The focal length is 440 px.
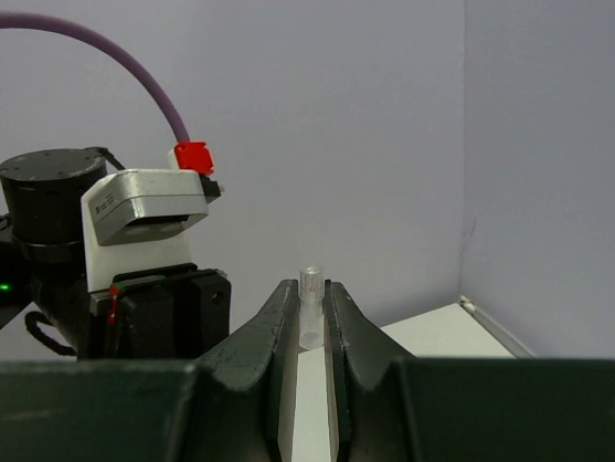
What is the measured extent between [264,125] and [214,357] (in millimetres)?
615

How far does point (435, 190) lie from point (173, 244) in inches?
26.02

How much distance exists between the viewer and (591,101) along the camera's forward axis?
0.513 meters

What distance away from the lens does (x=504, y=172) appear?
0.705 metres

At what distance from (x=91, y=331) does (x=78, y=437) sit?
0.685ft

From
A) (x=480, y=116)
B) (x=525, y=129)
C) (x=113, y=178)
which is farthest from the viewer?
(x=480, y=116)

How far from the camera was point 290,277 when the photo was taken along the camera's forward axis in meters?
0.793

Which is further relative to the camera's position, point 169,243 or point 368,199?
point 368,199

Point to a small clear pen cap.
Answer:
(311,297)

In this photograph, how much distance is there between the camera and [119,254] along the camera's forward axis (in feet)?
0.708

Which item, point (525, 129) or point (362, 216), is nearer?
point (525, 129)

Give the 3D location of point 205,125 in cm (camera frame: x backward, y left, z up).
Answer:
(-64.0, 14.9, 15.5)

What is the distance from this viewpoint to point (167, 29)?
1.883 feet

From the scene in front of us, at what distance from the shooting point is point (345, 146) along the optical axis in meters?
0.722

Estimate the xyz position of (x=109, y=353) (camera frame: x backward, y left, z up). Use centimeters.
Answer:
(-21.7, 9.9, -6.1)

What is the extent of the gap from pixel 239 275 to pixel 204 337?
531 millimetres

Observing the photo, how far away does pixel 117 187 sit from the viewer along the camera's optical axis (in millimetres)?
187

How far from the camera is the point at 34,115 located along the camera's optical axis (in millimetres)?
566
